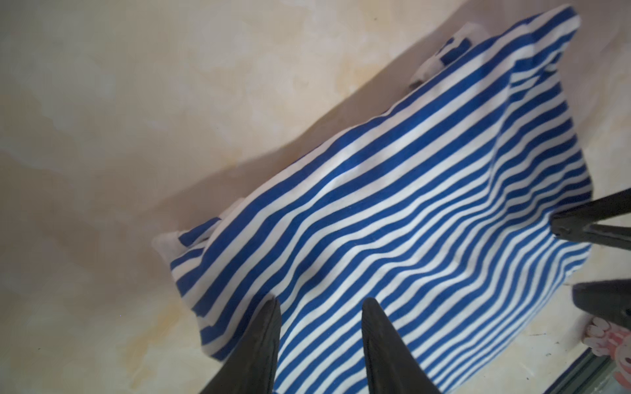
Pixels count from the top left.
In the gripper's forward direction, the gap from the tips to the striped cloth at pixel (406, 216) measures 31 mm.
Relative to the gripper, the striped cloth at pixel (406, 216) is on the right.
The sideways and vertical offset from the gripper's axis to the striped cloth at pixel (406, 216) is 45 mm right and 27 mm up.
